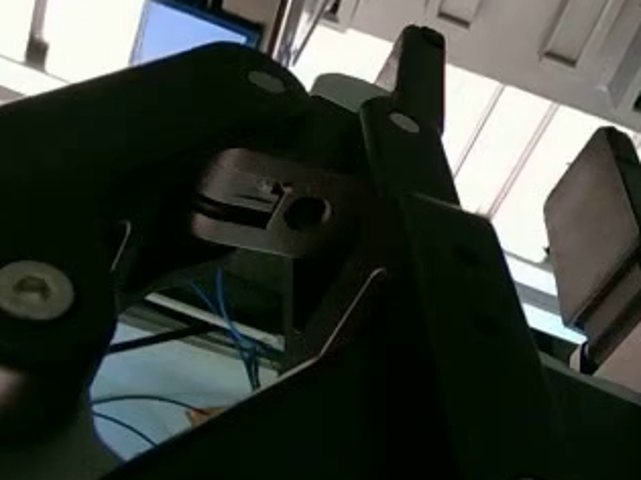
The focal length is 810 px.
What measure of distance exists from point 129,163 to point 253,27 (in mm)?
70

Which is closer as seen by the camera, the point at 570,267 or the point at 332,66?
the point at 570,267

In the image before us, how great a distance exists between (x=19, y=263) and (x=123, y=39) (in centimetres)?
27.7

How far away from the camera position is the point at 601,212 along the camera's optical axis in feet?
0.451

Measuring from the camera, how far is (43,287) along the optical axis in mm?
74

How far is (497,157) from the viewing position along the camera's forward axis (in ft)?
1.101

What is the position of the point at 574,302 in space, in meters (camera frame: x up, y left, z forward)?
(-0.011, -0.044, 0.135)

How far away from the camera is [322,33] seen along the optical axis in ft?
1.031

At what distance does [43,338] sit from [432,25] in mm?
240

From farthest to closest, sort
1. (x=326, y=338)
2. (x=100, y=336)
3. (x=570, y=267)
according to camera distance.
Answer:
(x=570, y=267)
(x=326, y=338)
(x=100, y=336)

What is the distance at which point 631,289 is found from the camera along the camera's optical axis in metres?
0.122

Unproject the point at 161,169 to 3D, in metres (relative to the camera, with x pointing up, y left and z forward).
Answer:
(0.008, 0.017, 0.093)

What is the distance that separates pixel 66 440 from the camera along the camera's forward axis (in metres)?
0.075

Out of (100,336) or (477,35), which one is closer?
(100,336)

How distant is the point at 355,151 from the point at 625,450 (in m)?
0.052

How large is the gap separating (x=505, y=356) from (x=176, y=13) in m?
0.101

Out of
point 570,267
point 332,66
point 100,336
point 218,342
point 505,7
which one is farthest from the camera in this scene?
point 218,342

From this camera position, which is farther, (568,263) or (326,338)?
(568,263)

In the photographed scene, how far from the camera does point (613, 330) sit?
123mm

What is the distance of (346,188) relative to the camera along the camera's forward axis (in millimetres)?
104

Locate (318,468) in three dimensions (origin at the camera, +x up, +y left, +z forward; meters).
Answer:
(-0.019, 0.000, 0.070)

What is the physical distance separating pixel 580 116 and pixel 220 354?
1.166 meters

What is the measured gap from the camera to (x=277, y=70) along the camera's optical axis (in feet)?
0.365
